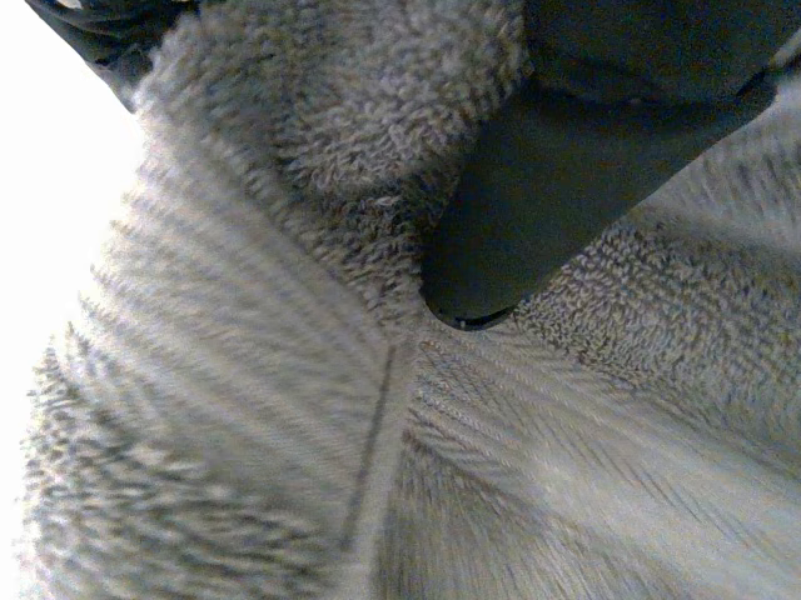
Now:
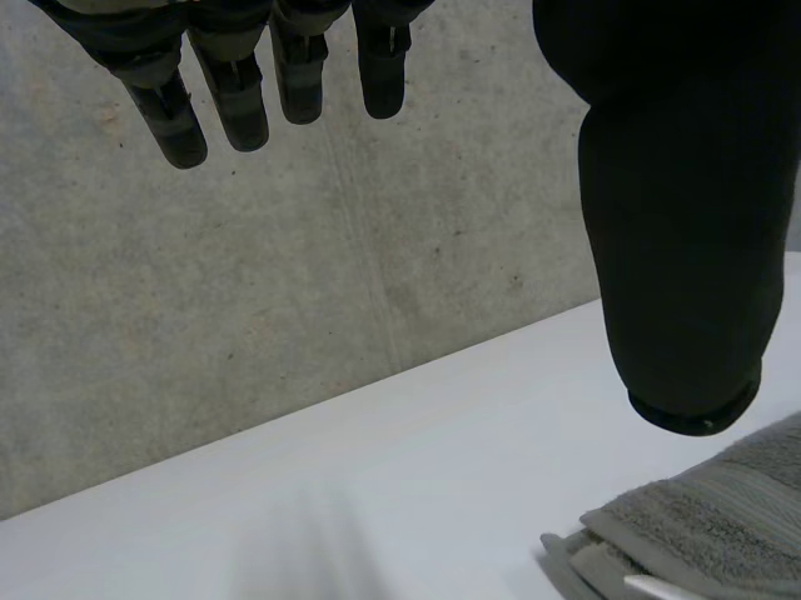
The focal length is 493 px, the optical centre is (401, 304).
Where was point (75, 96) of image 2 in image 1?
out of view
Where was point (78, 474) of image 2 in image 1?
out of view
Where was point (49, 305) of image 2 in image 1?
out of view
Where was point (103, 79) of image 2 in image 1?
out of view
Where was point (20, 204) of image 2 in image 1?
out of view
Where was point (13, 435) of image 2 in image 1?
out of view
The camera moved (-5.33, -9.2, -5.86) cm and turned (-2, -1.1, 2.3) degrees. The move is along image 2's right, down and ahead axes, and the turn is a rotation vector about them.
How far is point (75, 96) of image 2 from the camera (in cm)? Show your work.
Match in image 1: out of view, so can't triangulate
Depth by eye ~ 53.6 cm
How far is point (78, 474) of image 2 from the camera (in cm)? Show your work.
Match in image 1: out of view, so can't triangulate
Depth by eye ~ 59.1 cm
